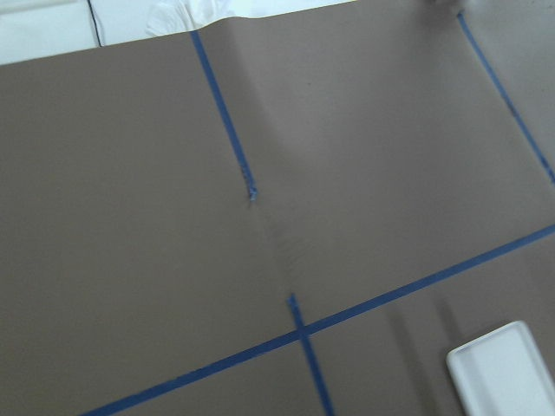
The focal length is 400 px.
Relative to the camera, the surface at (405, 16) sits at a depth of 60.2 cm.
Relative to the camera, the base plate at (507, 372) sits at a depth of 44.6 cm.
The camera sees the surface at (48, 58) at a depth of 47.8 cm.
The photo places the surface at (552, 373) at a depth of 45.5 cm.
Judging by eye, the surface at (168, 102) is 48.4 cm from the camera.
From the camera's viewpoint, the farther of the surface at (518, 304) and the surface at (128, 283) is the surface at (518, 304).
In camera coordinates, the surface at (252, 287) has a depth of 42.6 cm.
